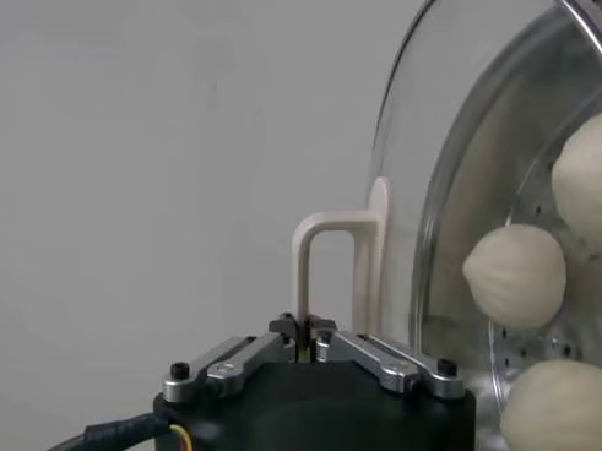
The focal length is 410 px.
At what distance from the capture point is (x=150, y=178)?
0.537 metres

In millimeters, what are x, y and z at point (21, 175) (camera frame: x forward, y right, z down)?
(515, -373, -66)

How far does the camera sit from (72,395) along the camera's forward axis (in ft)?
1.856

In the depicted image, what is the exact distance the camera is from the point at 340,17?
21.09 inches

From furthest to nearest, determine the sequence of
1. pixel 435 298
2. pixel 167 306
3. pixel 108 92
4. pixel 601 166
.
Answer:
1. pixel 167 306
2. pixel 108 92
3. pixel 435 298
4. pixel 601 166

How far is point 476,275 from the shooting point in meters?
0.312

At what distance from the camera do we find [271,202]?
0.556 metres

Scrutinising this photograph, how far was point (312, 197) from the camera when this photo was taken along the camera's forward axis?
0.559 meters

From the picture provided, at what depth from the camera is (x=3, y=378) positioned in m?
0.550

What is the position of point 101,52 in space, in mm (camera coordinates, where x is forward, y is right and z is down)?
(510, -260, -225)

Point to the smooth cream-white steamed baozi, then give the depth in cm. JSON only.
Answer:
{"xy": [516, 275], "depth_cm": 28.9}

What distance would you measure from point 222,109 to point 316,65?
0.453 feet

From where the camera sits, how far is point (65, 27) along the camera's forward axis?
500 millimetres

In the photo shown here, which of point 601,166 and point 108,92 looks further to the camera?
point 108,92

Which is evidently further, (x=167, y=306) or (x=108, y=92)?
(x=167, y=306)

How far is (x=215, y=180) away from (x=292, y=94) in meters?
0.154

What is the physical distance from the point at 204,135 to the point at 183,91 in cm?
6.3

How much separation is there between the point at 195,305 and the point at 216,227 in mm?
117
